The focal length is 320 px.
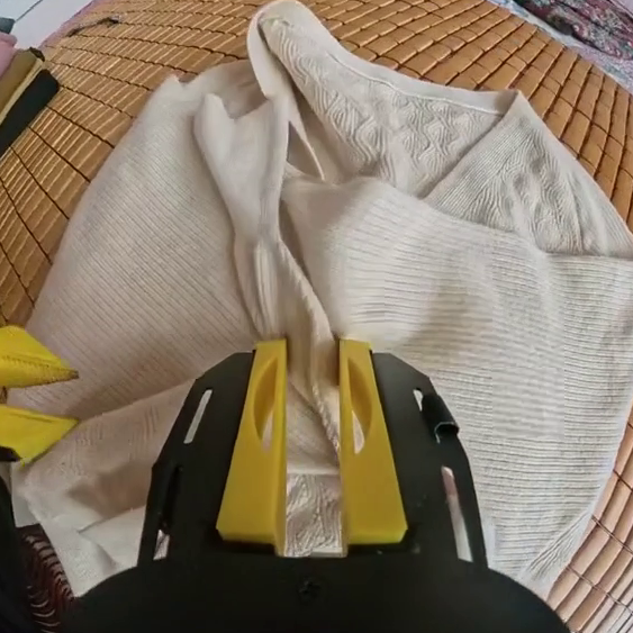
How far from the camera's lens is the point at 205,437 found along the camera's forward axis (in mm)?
76

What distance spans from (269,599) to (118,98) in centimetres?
45.2

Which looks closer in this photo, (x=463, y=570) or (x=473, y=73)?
(x=463, y=570)

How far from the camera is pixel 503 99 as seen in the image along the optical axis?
221 mm

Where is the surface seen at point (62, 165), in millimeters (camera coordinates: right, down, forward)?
(-278, -173, 261)

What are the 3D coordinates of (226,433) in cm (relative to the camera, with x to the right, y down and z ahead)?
(-2.4, 3.1, 7.8)

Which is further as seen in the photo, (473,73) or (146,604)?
(473,73)

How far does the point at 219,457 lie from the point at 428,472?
0.051 metres

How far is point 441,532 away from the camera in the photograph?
0.054m

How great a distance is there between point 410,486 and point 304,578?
1.30 inches

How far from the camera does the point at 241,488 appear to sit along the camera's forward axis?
2.50 inches

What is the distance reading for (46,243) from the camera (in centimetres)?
23.5

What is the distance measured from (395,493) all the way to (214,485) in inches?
1.64

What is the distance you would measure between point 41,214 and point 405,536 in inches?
15.50

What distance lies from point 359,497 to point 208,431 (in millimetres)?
43

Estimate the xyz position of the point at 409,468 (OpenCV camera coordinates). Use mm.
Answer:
(23, 36, 68)

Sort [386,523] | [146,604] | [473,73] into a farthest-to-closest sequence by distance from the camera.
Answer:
[473,73] > [386,523] > [146,604]

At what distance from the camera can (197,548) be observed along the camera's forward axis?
0.165 ft

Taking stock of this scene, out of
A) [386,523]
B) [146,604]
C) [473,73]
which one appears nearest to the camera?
[146,604]

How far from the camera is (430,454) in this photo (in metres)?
0.071

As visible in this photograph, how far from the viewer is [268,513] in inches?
2.29

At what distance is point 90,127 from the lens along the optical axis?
27.2 centimetres

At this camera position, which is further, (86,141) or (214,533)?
(86,141)
